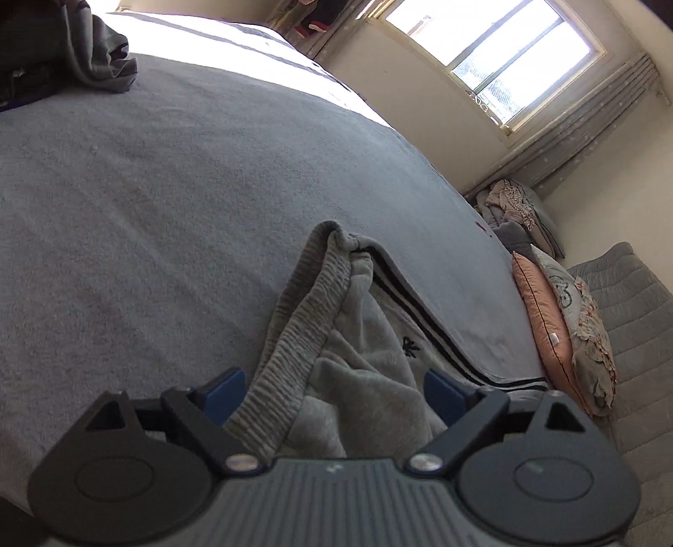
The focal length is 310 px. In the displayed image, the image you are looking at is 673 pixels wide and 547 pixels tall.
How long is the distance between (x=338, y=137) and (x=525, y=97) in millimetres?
2239

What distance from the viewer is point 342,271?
0.30 metres

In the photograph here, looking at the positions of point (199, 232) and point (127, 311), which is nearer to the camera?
point (127, 311)

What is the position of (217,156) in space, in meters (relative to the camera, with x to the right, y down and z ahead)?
(-0.150, -0.179, 0.355)

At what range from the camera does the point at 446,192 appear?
1.17m

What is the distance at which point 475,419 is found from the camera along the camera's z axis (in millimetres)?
75

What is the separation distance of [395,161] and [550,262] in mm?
750

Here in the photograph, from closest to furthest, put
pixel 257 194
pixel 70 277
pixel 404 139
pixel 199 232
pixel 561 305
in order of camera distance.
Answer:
pixel 70 277 → pixel 199 232 → pixel 257 194 → pixel 561 305 → pixel 404 139

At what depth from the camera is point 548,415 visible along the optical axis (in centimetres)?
6.9

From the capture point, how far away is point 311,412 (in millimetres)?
203

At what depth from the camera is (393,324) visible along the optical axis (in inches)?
14.00

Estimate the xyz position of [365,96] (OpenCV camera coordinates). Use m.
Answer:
(0.241, -1.545, 2.067)

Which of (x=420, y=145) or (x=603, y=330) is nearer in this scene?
(x=603, y=330)

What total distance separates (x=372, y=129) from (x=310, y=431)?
1.06 metres

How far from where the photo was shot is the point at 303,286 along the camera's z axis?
0.28m

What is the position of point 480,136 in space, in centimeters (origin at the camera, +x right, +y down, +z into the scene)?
(111.3, -121.9, 198.2)

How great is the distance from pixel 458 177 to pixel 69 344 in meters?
2.54

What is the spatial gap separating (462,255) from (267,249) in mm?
619

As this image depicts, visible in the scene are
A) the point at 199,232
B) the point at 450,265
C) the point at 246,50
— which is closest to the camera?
the point at 199,232

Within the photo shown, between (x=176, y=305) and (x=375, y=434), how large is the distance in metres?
0.18

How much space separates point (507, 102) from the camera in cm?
188.9

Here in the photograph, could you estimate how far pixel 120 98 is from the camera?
0.29 meters

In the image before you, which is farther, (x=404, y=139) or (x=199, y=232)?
(x=404, y=139)
